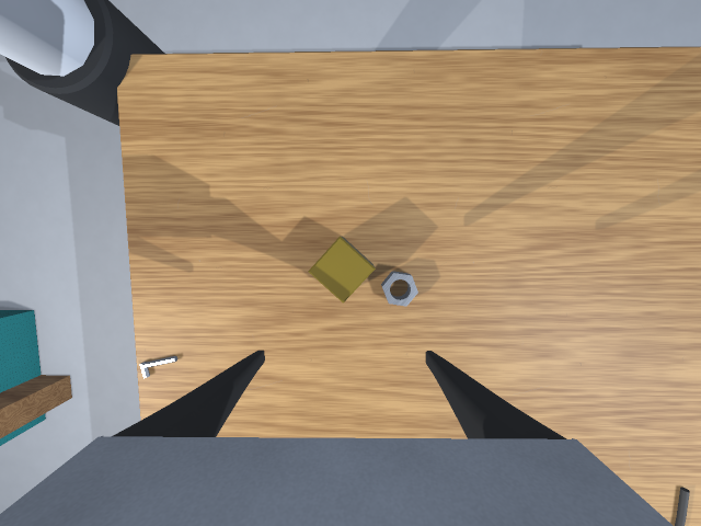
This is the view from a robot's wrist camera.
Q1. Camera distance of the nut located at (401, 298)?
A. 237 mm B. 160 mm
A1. A. 237 mm

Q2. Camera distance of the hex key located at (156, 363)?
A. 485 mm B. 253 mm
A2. B. 253 mm

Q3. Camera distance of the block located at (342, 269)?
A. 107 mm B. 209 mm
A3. B. 209 mm

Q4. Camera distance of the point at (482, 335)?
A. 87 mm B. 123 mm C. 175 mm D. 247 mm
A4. D. 247 mm

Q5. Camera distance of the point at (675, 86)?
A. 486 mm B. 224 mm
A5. B. 224 mm

